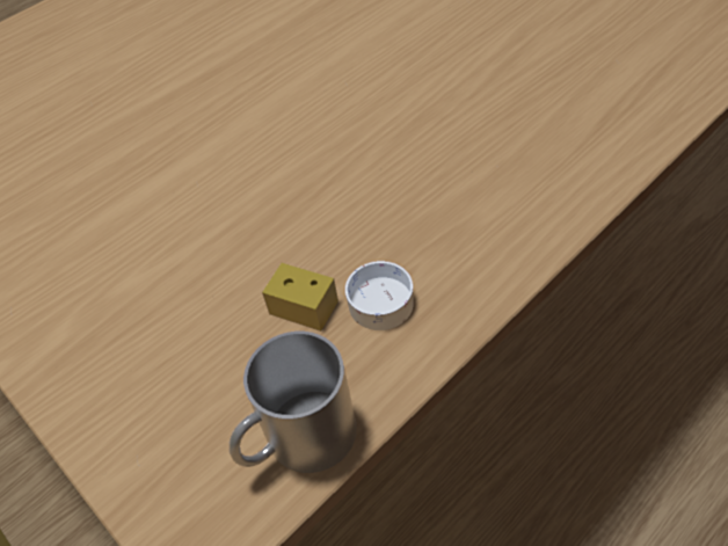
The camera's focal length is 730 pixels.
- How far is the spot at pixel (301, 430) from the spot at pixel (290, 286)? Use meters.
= 0.20
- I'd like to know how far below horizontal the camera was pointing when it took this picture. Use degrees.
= 50
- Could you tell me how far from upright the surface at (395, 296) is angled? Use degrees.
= 90
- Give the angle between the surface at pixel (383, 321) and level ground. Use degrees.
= 89
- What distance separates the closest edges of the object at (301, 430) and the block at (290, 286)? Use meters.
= 0.07
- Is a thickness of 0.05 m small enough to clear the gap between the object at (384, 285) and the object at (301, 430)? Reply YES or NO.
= YES.
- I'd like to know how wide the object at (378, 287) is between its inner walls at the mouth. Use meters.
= 0.07
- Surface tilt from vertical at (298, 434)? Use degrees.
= 0
